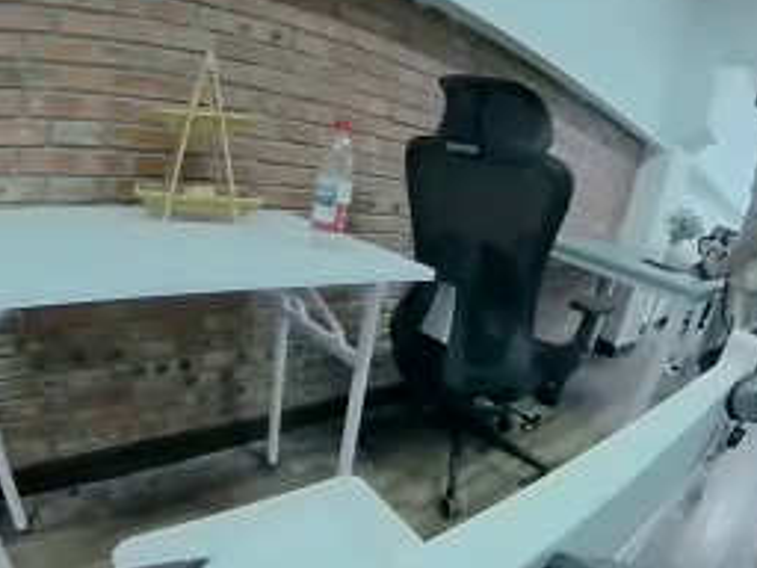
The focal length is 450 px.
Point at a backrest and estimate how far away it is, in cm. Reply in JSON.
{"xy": [489, 199], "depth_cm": 101.5}
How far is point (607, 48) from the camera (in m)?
1.643
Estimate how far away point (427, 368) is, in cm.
124.9
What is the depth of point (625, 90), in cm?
185.8
